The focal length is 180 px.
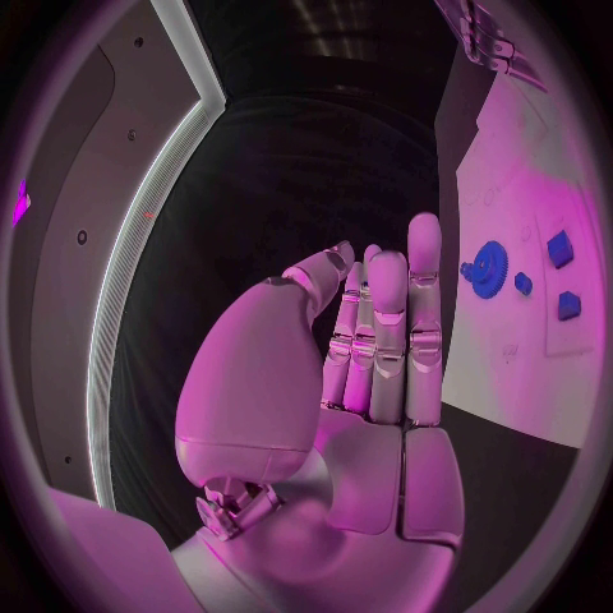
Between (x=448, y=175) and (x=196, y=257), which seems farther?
(x=196, y=257)

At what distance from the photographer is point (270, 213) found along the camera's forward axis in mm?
701

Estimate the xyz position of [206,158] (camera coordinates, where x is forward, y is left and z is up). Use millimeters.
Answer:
(887, 695, 806)

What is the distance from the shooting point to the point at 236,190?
0.766 m

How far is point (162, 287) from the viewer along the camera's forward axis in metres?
0.783

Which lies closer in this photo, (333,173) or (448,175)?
(448,175)

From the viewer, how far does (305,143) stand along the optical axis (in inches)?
28.27

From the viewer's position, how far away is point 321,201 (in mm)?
660

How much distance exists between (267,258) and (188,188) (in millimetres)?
811

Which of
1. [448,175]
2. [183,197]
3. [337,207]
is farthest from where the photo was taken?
[183,197]

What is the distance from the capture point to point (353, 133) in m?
0.668

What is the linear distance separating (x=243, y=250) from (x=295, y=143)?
0.519 meters

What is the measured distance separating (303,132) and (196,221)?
0.695 m

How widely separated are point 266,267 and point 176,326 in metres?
0.536

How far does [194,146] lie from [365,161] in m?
1.260

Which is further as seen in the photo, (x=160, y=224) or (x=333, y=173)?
(x=160, y=224)

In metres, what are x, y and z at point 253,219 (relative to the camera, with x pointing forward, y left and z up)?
(0.715, 0.249, 0.318)

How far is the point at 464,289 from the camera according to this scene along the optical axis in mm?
217

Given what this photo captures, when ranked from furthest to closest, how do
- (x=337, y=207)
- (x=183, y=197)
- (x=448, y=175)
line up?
(x=183, y=197), (x=337, y=207), (x=448, y=175)

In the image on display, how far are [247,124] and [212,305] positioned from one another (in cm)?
96.3

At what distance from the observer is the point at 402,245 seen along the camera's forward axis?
0.565 metres

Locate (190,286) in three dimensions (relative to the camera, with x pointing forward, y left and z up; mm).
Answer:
(736, 581, 84)

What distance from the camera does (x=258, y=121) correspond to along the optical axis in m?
0.826
